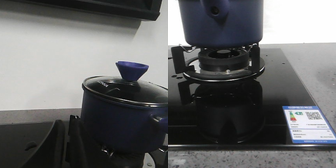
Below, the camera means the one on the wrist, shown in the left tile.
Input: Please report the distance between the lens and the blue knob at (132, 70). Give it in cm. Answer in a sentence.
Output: The distance from the camera to the blue knob at (132, 70) comes out to 34.2 cm.
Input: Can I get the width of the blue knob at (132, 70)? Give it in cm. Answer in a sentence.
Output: The blue knob at (132, 70) has a width of 4.6 cm.
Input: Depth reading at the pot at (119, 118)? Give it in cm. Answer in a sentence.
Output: The estimated depth of the pot at (119, 118) from the camera is 30.0 cm.
